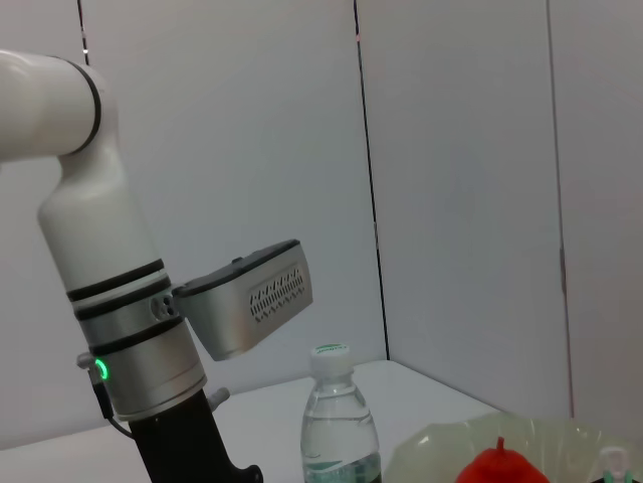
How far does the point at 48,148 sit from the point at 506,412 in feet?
2.006

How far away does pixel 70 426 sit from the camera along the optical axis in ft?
2.759

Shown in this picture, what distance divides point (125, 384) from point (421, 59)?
0.610m

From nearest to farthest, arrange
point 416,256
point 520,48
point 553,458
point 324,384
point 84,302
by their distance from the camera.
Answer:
point 84,302 < point 324,384 < point 553,458 < point 520,48 < point 416,256

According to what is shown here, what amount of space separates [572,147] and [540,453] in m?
0.295

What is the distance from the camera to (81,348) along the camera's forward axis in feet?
2.758

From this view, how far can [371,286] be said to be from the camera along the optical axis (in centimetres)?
99.9

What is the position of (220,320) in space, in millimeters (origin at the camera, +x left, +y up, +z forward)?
(63, -45, 356)

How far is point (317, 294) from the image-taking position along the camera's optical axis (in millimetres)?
965

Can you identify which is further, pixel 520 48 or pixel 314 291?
pixel 314 291

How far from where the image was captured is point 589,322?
61.2 cm

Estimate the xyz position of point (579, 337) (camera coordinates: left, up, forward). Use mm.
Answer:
(-256, -97, 626)

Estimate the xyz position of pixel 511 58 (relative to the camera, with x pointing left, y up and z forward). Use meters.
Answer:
(-0.198, 0.198, 0.662)

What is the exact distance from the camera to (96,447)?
76.9 cm

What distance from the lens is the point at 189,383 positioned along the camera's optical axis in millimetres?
380

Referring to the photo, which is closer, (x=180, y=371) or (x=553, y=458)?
(x=180, y=371)

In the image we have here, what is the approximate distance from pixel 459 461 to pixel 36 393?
0.571 m

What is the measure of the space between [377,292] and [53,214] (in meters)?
0.693

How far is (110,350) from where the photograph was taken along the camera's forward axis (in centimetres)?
36.6

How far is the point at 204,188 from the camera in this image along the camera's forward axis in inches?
35.03

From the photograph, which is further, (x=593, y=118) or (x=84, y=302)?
(x=593, y=118)

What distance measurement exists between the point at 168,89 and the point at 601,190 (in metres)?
0.584

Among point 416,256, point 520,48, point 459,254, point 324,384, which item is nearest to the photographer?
point 324,384
